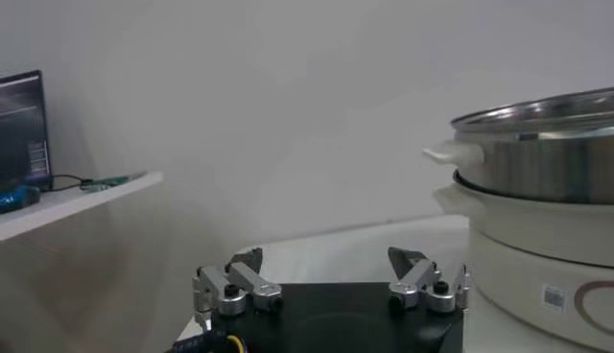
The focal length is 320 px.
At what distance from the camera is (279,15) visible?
2.143 feet

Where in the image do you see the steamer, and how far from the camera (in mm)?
(537, 154), 274 mm

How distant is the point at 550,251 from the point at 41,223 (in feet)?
1.776

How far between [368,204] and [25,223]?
57.7 centimetres

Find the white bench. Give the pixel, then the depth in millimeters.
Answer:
(336, 252), 604 millimeters

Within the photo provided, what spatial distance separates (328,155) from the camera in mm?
696

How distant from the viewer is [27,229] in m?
0.351

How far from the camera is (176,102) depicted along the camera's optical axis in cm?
70.9

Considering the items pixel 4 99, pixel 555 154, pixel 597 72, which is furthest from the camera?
pixel 4 99

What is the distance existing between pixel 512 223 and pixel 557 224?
3.9 cm

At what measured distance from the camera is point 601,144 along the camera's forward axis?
0.239 meters

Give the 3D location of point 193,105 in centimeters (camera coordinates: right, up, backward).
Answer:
(-25.5, 17.1, -70.6)

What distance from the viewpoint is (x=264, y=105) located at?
69.0cm

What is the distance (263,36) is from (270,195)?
1.119ft

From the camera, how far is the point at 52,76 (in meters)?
0.730

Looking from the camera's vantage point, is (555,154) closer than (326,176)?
Yes

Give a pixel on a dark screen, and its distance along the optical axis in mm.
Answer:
[21, 129], 672 mm

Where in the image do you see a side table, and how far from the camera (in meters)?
(58, 204), 0.397 meters

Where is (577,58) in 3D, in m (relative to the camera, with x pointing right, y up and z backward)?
(0.513, 0.234, -0.596)

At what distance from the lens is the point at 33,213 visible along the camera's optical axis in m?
0.363

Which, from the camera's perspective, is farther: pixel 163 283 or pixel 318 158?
pixel 163 283
